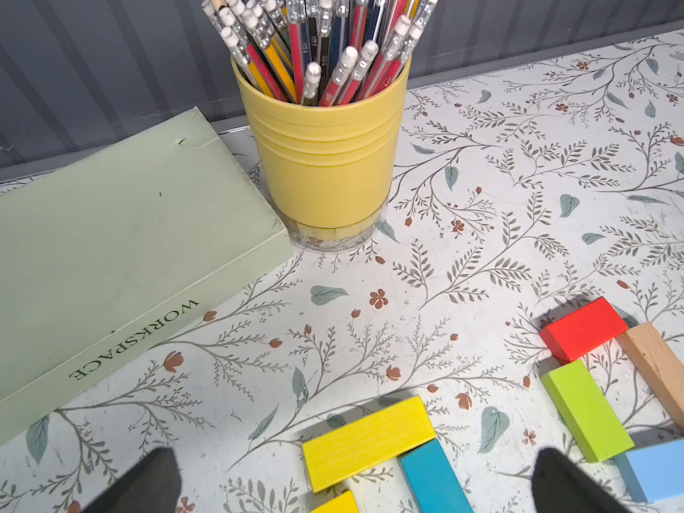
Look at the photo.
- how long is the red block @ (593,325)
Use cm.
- 6.3 centimeters
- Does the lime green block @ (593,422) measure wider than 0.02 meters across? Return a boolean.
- True
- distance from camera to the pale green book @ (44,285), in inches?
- 11.2 inches
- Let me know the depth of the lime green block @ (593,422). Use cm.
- 26.3 centimeters
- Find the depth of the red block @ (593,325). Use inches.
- 11.8 inches
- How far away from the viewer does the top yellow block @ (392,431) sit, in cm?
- 26.0 centimeters
